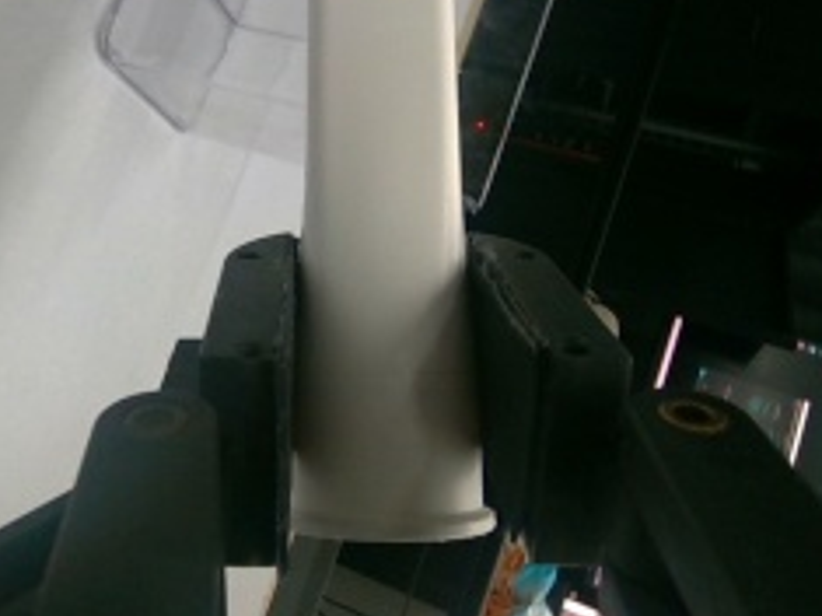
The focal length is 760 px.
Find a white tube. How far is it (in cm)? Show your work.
Location: (390, 488)
Edge pixels: (306, 199), (459, 199)
Size in the image = 459 - 306 = 153 px
True size ≈ 1.7 cm
Distance from the camera = focal length × true size / size in the image = 760 × 1.7 / 153 = 8.4 cm
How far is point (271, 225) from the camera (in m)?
0.329
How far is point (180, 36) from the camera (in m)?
0.234
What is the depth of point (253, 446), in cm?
6.7
